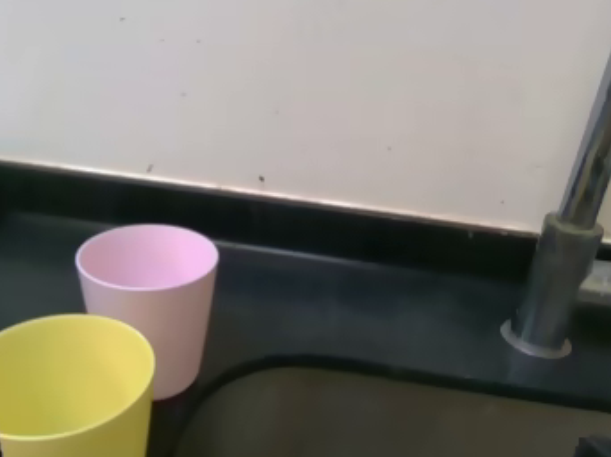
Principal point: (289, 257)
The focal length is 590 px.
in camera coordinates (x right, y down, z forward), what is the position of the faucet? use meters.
(0.183, 0.014, 0.377)
